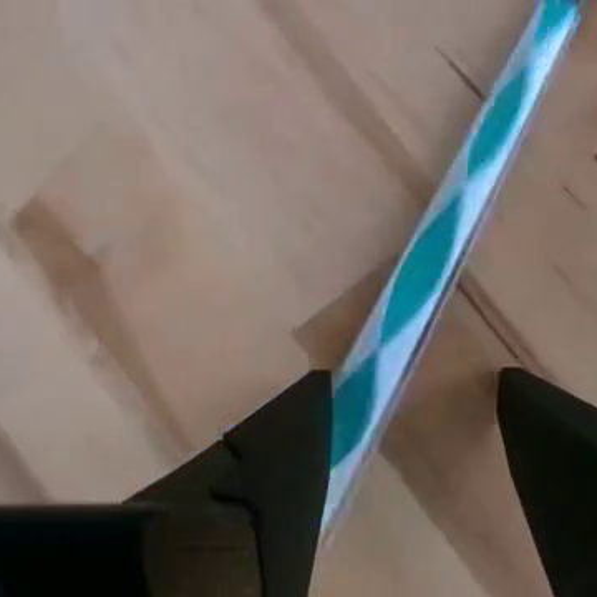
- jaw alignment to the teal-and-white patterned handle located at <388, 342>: left: 0.7cm; up: 0.8cm
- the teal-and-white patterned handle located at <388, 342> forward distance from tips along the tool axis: 0.6cm
